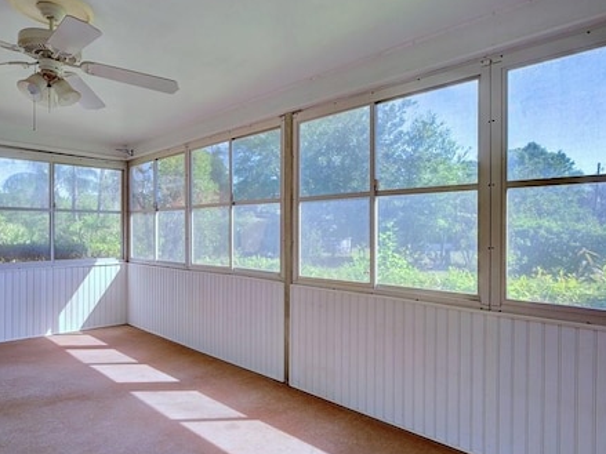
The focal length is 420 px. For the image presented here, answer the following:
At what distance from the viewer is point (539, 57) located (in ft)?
7.96

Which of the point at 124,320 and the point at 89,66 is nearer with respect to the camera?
the point at 89,66

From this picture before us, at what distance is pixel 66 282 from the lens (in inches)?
216

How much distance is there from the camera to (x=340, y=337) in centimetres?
332

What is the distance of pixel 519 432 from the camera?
2430 mm

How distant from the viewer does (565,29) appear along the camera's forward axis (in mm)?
2312

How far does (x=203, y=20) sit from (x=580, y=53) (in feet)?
6.86

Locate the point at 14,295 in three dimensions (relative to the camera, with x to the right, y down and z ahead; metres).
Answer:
(-3.59, 0.86, 5.03)

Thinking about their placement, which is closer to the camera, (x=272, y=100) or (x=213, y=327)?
(x=272, y=100)

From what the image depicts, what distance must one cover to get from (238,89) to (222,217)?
1.41 m

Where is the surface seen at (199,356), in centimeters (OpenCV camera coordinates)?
(-115, 143, 456)

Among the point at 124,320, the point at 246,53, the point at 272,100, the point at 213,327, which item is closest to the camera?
the point at 246,53

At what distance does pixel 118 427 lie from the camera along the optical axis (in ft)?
9.45

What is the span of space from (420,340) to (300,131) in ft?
6.54

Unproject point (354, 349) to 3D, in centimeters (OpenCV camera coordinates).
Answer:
(38, 94, 322)

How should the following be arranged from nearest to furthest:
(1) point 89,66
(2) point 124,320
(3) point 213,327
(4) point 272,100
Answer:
(1) point 89,66 < (4) point 272,100 < (3) point 213,327 < (2) point 124,320

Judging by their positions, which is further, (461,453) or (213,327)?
(213,327)

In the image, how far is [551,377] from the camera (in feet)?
7.63

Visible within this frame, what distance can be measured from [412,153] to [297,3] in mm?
1244

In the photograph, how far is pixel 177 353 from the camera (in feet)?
15.2

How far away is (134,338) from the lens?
206 inches

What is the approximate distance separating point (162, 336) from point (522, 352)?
428 cm

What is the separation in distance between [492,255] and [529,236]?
226 mm
